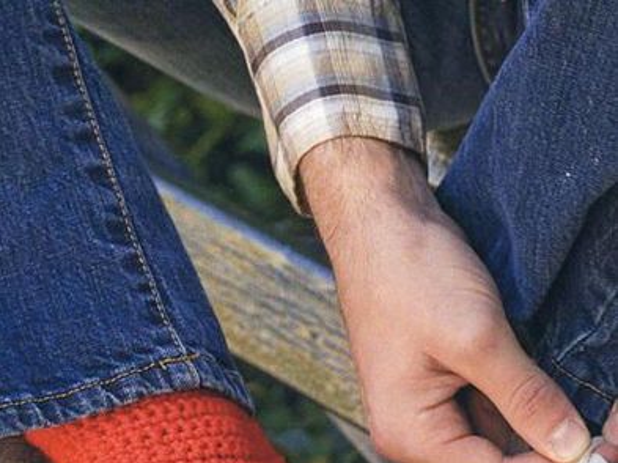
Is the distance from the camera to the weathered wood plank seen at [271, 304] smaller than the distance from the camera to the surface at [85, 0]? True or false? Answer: False.
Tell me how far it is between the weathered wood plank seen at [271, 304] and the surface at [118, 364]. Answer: 49.0 centimetres.
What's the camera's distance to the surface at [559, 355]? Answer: 113.2 centimetres.
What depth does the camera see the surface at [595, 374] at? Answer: 112.6 centimetres.
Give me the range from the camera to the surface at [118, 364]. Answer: 115.3 centimetres.
